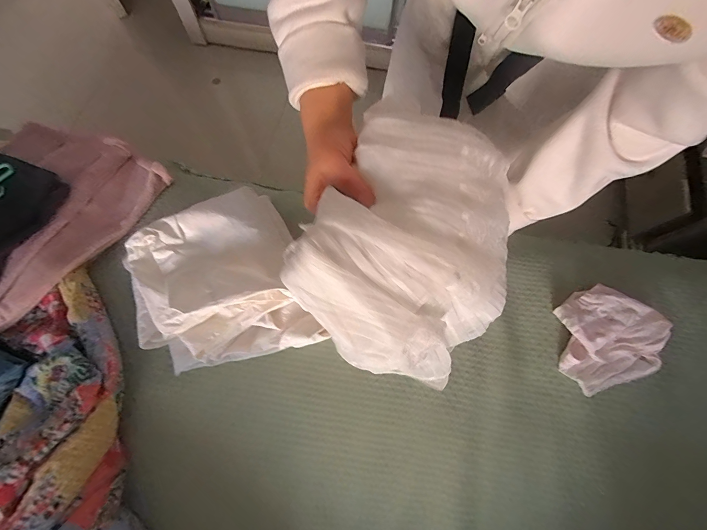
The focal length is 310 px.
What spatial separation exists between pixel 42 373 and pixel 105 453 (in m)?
0.161

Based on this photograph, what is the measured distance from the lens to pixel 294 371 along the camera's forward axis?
546 millimetres

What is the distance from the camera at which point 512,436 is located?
1.719ft

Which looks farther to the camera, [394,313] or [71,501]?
[71,501]

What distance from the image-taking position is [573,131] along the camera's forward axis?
32.1 cm

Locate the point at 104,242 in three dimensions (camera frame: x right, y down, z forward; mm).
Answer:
(-468, -43, 582)

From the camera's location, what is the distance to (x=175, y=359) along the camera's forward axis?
516 millimetres

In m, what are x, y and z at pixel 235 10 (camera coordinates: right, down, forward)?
(-0.448, -0.967, 1.178)

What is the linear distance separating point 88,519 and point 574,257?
1.082m

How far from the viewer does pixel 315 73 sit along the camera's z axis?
0.287 metres

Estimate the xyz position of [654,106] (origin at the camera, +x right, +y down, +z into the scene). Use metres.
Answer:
(0.249, -0.131, 0.256)

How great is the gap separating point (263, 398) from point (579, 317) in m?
0.572

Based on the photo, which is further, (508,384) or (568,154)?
(508,384)

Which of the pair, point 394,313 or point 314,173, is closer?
point 394,313

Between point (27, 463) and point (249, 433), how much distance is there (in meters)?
0.272

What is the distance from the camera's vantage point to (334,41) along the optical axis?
0.944 ft

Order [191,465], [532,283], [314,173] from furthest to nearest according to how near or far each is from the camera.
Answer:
1. [532,283]
2. [191,465]
3. [314,173]

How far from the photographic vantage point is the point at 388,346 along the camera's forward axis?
247 millimetres

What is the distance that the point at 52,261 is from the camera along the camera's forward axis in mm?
535

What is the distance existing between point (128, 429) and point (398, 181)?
0.597m

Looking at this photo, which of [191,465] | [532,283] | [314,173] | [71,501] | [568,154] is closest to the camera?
[314,173]

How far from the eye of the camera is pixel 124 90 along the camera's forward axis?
4.986 feet

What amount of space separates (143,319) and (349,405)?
14.72 inches
